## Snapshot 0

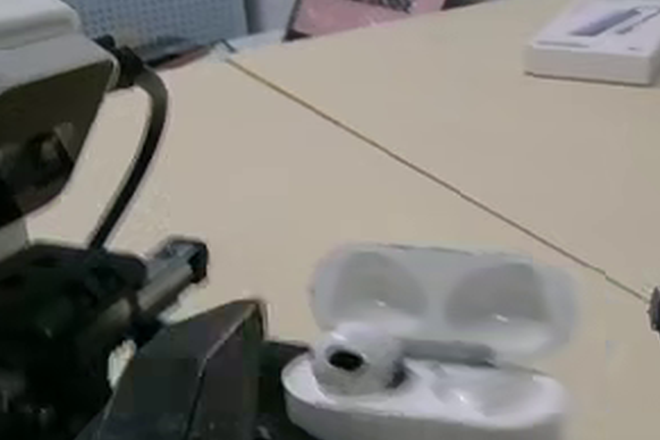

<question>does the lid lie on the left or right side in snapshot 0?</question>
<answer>right</answer>
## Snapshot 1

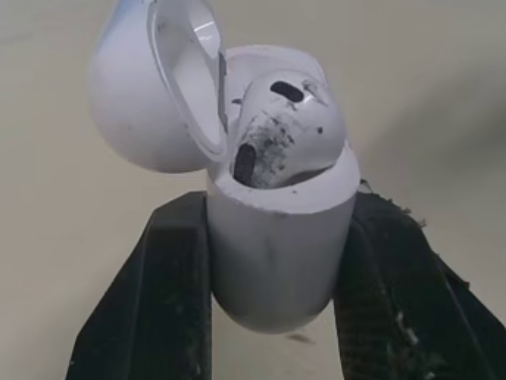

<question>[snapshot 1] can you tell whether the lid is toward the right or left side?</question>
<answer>left</answer>
